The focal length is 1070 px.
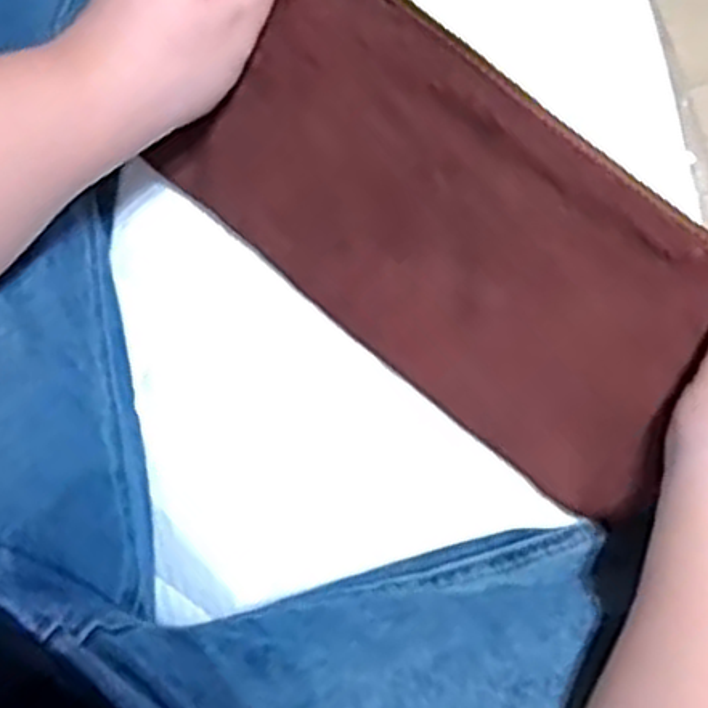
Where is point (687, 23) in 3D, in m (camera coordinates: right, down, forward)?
(0.338, -0.335, 1.084)

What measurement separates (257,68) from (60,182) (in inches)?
4.73

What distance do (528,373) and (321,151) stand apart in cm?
14.3

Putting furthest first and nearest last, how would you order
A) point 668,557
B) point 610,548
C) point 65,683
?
point 610,548, point 668,557, point 65,683

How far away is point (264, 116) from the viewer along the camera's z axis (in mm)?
506

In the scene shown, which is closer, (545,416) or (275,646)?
(275,646)

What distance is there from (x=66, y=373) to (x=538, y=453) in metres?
0.217

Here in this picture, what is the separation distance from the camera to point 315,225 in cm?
51.1

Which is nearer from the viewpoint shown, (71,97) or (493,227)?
(71,97)

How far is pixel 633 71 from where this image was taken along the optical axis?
0.548 metres

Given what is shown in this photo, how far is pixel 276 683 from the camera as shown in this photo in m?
0.434

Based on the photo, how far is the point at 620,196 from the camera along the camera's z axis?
495mm

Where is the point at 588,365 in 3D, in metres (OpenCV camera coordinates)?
(0.109, 0.005, 0.501)

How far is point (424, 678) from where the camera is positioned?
17.03 inches

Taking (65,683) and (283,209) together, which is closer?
(65,683)

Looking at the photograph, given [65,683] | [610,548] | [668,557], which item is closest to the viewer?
[65,683]

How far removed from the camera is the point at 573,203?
499mm

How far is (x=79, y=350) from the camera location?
0.484m

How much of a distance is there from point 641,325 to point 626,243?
3.9 centimetres

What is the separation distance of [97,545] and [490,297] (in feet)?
0.694

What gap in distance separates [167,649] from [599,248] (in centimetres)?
26.2

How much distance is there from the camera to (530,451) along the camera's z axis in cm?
50.4

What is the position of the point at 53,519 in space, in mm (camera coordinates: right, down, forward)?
(-126, 69, 450)
